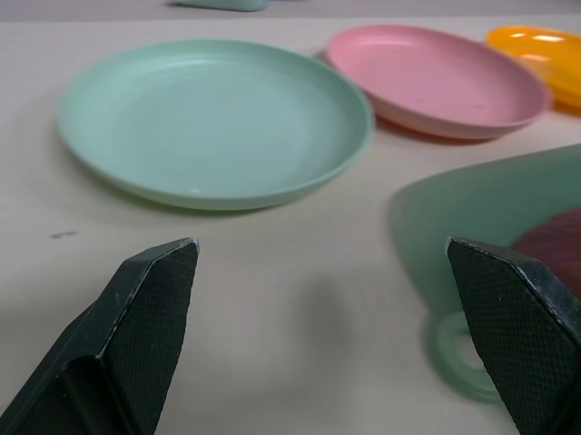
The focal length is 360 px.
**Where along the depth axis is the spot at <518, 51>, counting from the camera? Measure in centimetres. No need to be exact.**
42 centimetres

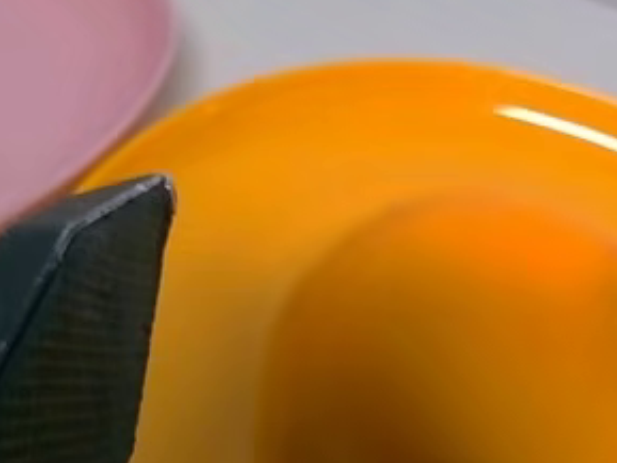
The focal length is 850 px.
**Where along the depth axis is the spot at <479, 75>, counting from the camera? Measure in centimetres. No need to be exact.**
24 centimetres

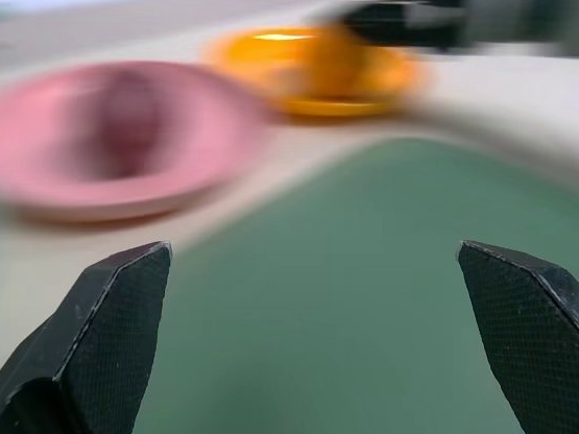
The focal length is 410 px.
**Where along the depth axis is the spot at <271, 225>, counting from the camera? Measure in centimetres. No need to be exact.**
23 centimetres

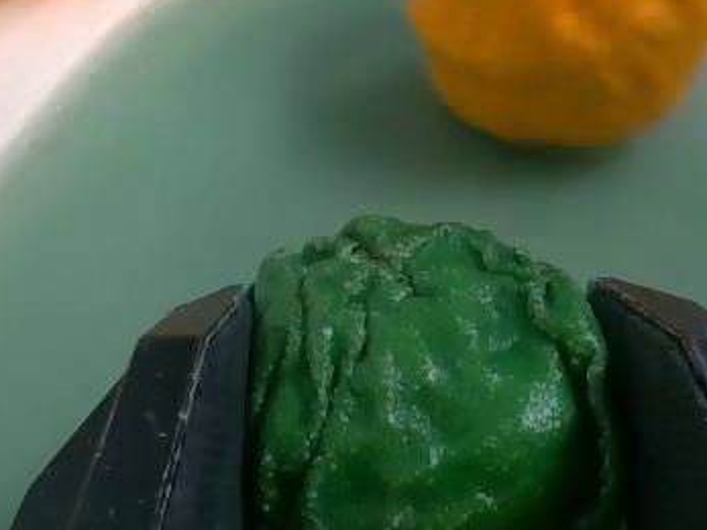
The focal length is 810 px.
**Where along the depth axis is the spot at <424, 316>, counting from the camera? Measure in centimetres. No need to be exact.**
9 centimetres

